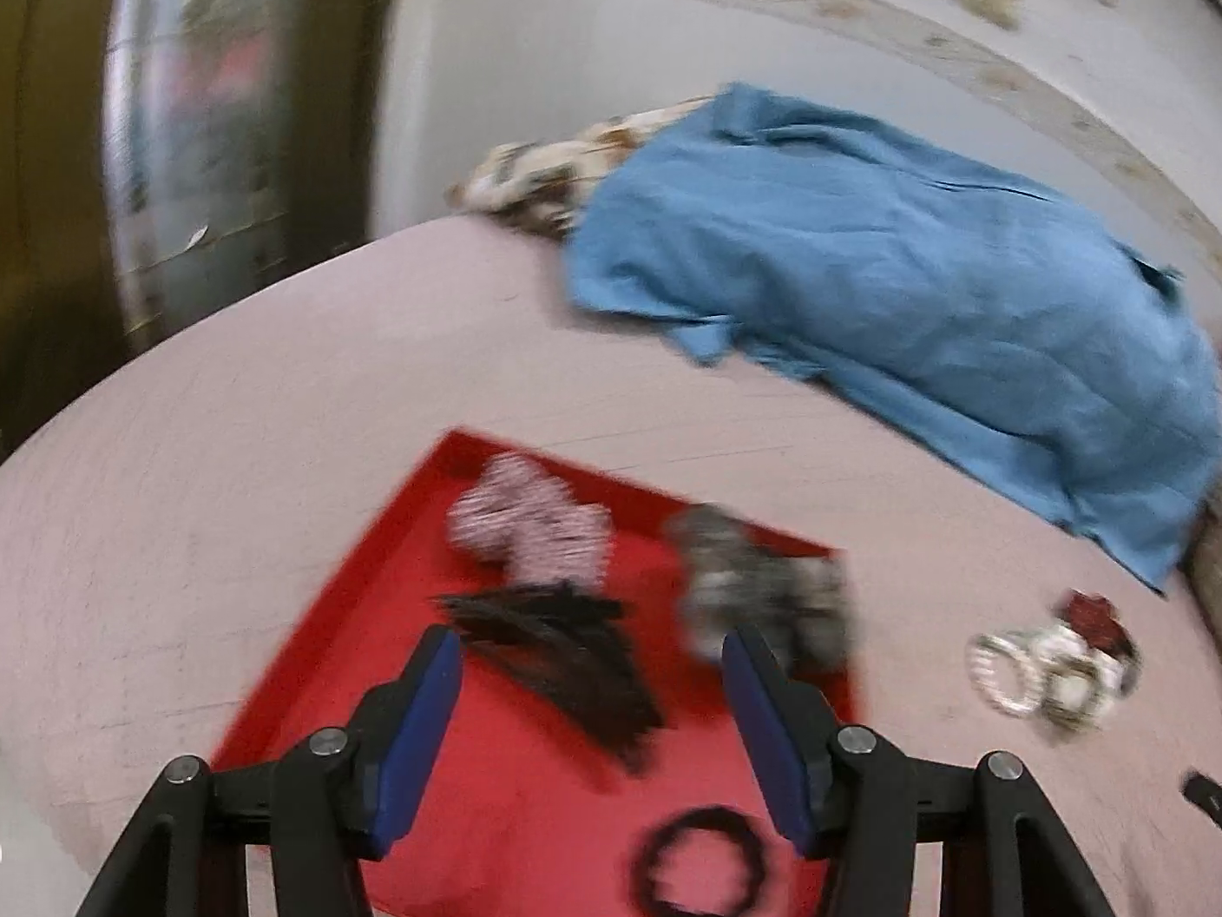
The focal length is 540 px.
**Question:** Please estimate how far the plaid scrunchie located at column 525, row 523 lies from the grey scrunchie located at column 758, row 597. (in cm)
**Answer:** It's about 11.3 centimetres.

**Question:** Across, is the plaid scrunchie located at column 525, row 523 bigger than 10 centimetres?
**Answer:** no

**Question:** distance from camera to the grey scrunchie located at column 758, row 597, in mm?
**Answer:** Somewhere near 227 millimetres.

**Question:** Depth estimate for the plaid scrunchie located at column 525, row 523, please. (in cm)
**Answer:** About 25.2 centimetres.

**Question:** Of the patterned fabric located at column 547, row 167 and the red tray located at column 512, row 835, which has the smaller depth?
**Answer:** That's the red tray.

